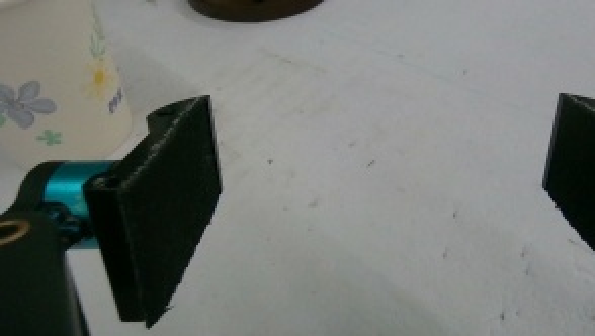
Prompt: What distance separates the spot at 33,191 from the camera?
Response: 8.4 centimetres, roughly.

Prompt: I'm wondering how far the spot at 33,191 is from the spot at 531,132.
Response: I get 19.2 centimetres.

Prompt: From the camera's point of view, is the spot at 434,164 or the spot at 531,241 farther away?
Response: The more distant is the spot at 434,164.

Prompt: quick q: the spot at 357,207 farther from cam than the spot at 49,179?
Response: Yes

Prompt: What depth would a depth sensor at the camera report for the spot at 1,112?
Response: Roughly 17.5 centimetres.

Prompt: What is the depth value of the spot at 531,132?
Response: Its depth is about 19.4 centimetres.

Prompt: Distance between the spot at 357,207 and the spot at 49,179 please
Response: It comes to 11.4 centimetres.

